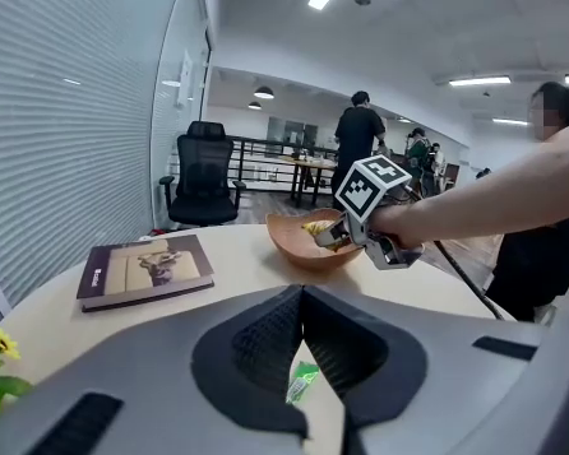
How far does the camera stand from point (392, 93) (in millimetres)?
2991

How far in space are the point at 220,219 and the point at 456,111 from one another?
6108 mm

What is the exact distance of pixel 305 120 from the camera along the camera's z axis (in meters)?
3.770

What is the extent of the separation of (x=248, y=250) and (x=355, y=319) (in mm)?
437

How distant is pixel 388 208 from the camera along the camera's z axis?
247mm

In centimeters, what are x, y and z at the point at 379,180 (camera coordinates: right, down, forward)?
(12.2, -5.8, 22.5)

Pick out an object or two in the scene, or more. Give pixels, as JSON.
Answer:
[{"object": "small green sachet", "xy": [300, 382]}]

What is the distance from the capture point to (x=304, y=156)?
106.99 inches

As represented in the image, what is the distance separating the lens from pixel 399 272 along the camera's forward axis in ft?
1.499

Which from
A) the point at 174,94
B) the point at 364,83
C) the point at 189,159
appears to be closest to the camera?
the point at 174,94

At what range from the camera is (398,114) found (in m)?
3.237

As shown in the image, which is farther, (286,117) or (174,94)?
(286,117)

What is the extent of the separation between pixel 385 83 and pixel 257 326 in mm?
4495

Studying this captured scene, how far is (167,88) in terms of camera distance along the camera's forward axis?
1052mm

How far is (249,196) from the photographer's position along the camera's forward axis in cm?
314.2

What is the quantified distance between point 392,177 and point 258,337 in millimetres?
248

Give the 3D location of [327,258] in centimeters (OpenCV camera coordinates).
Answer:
(7.9, 5.8, 35.7)

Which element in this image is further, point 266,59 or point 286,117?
point 286,117
